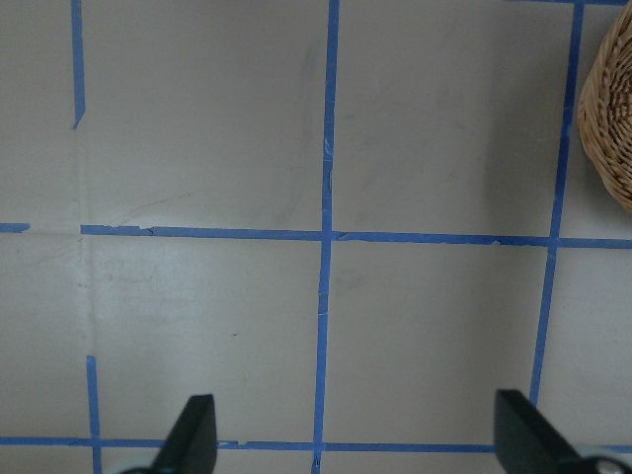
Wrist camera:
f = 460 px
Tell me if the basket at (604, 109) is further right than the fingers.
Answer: Yep.
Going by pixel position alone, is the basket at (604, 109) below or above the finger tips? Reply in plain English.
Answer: The basket at (604, 109) appears above the finger tips in the picture.
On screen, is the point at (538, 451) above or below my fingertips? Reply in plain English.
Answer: In the picture, the point at (538, 451) is below the fingertips.
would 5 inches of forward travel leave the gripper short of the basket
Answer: Yep.
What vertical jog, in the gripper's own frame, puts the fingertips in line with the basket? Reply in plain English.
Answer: In the wrist camera image, the vertical offset of the basket from the gripper's pointing line is 5.6 inches up.
